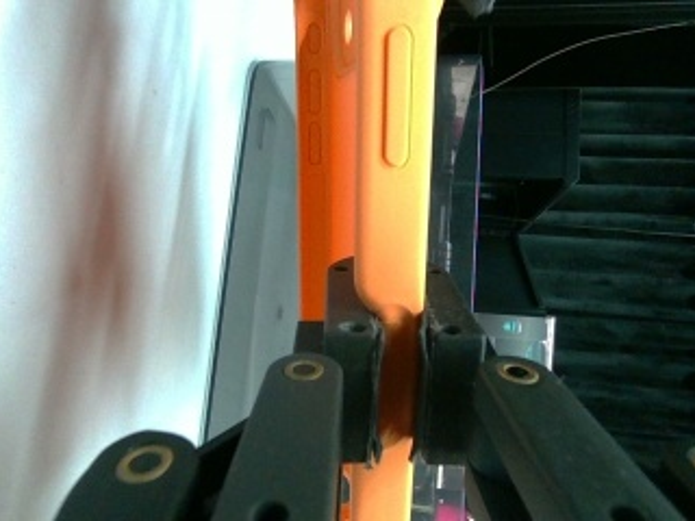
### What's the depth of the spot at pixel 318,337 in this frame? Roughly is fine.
9 cm

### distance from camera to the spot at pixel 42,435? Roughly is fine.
10 cm

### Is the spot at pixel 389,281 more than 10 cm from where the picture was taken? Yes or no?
no

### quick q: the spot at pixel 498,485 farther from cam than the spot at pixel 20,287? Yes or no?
no

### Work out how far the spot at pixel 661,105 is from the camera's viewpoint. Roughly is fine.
208 cm

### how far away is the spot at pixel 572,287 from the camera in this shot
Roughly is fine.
207 cm

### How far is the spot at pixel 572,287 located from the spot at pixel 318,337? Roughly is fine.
221 cm

